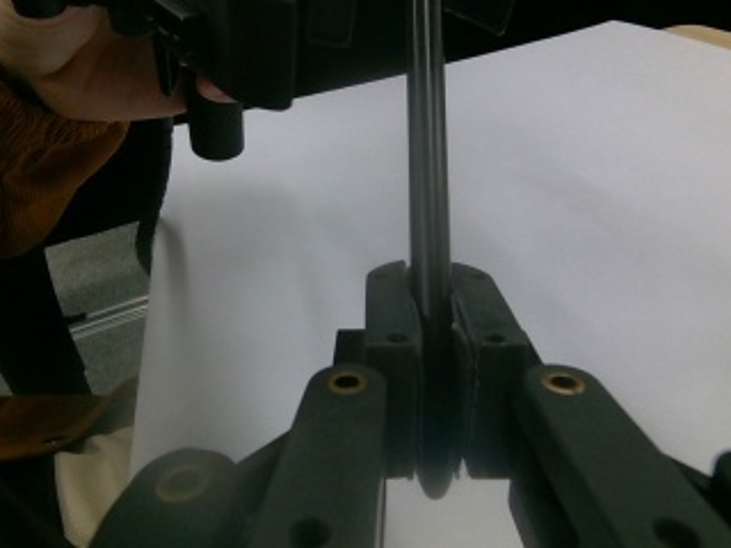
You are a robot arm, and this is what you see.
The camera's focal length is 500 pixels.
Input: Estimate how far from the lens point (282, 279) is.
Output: It's 279 millimeters away.
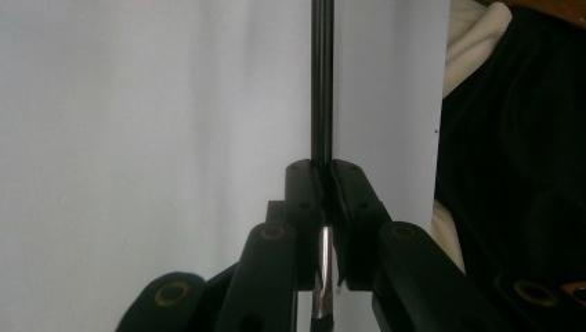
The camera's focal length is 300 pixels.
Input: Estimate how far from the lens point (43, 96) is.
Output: It's 170 millimeters away.
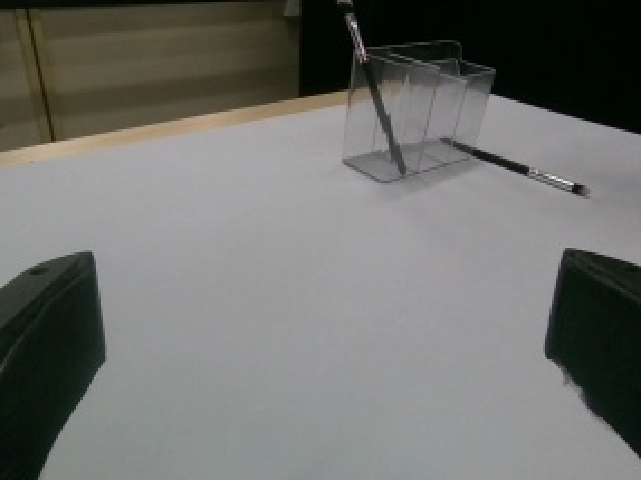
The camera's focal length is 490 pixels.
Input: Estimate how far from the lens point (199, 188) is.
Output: It's 386 millimeters away.
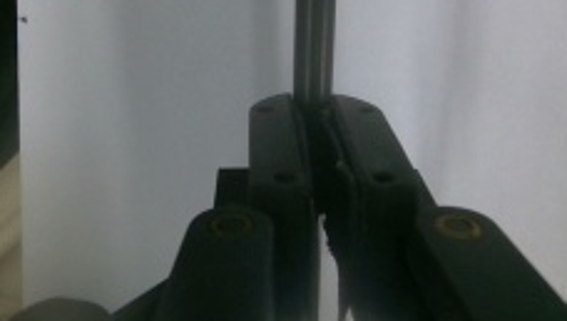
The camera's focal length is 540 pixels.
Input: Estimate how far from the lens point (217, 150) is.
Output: It's 168 millimeters away.
